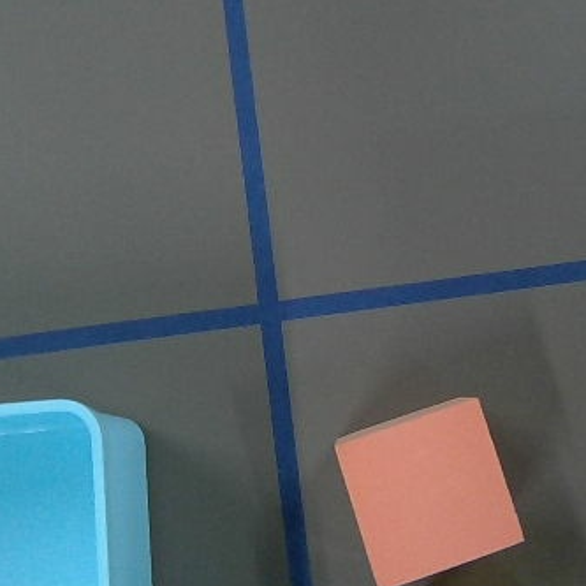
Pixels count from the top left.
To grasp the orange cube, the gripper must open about 0.063 meters.
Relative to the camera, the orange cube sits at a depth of 0.335 meters.
